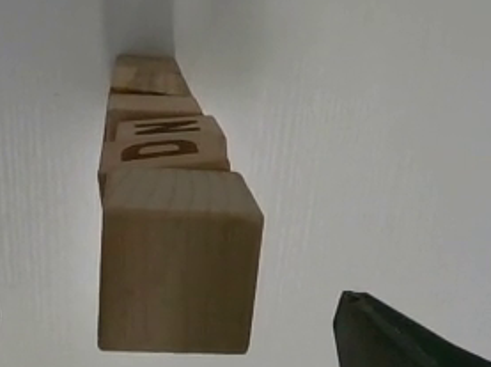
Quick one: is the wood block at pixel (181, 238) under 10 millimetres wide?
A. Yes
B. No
B
